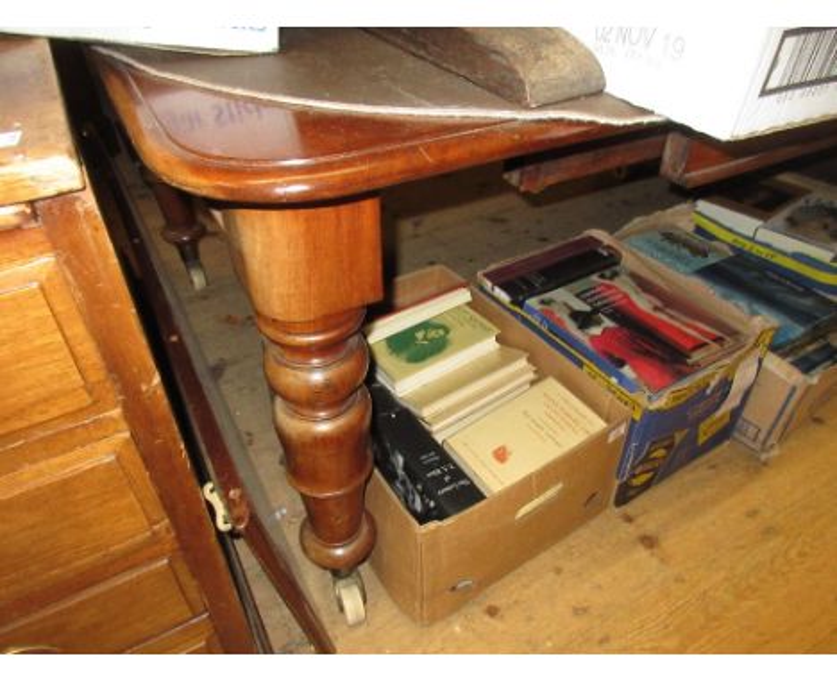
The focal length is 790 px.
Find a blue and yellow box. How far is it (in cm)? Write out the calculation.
Pixel: (667, 406)
Edge pixels: (535, 256), (725, 442)
Size in the image = √((725 − 535)² + (442 − 256)²) = 266 px
True size ≈ 47.5 cm
Depth = focal length × true size / size in the image = 790 × 47.5 / 266 = 141.1 cm
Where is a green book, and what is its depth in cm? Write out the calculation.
Pixel: (431, 349)
Edge pixels: (376, 372), (490, 324)
Size in the image = √((490 − 376)² + (372 − 324)²) = 124 px
True size ≈ 22.4 cm
Depth = focal length × true size / size in the image = 790 × 22.4 / 124 = 142.7 cm
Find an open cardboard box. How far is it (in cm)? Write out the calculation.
Pixel: (507, 514)
Edge pixels: (424, 621), (564, 360)
Size in the image = √((564 − 424)² + (621 − 360)²) = 296 px
True size ≈ 47.8 cm
Depth = focal length × true size / size in the image = 790 × 47.8 / 296 = 127.6 cm
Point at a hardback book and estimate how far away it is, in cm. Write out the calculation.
Pixel: (630, 328)
Edge pixels: (533, 297), (716, 358)
Size in the image = √((716 − 533)² + (358 − 297)²) = 193 px
True size ≈ 34.8 cm
Depth = focal length × true size / size in the image = 790 × 34.8 / 193 = 142.4 cm
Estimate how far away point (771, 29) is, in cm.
77.9
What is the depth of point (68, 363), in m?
0.786
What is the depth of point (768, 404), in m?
1.531
